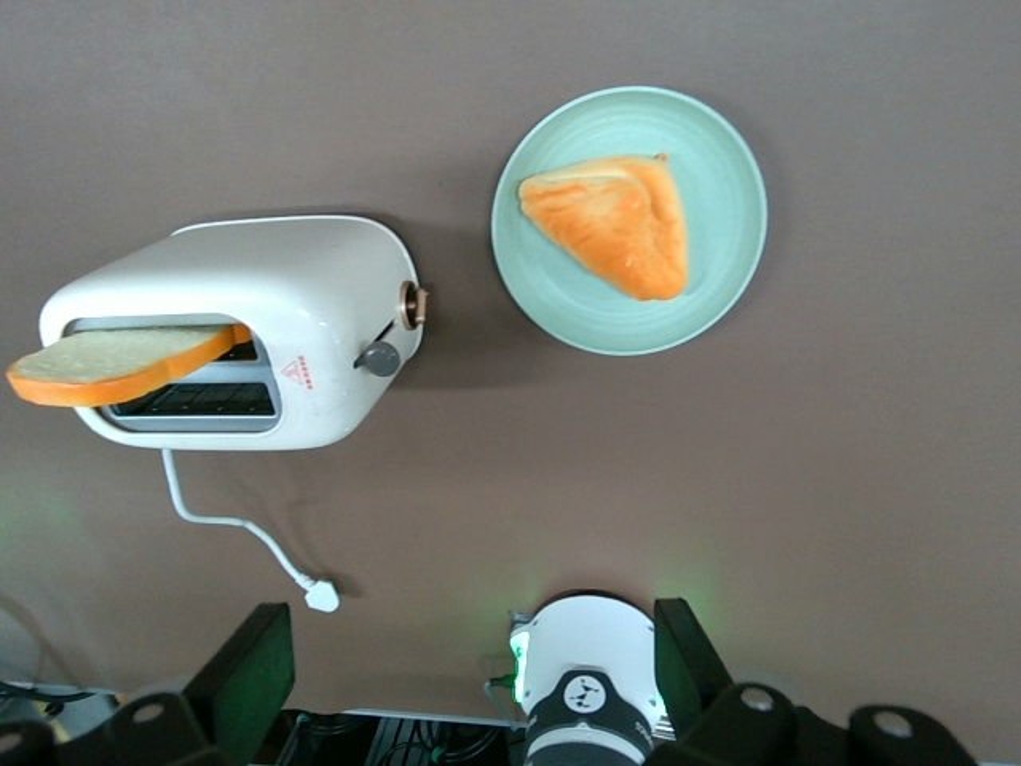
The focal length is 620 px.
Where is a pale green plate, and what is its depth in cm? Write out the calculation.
Location: (726, 221)
Edge pixels: (531, 317), (726, 122)
Span in the image = √((726 − 531)² + (317 − 122)²) = 276 px
Real span ≈ 19.8 cm
Depth = focal length × real span / span in the image = 620 × 19.8 / 276 = 44.5 cm
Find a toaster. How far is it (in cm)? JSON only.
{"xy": [307, 288], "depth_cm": 37.8}
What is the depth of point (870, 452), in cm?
53.4
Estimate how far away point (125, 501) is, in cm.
70.8
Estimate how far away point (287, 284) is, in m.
0.38
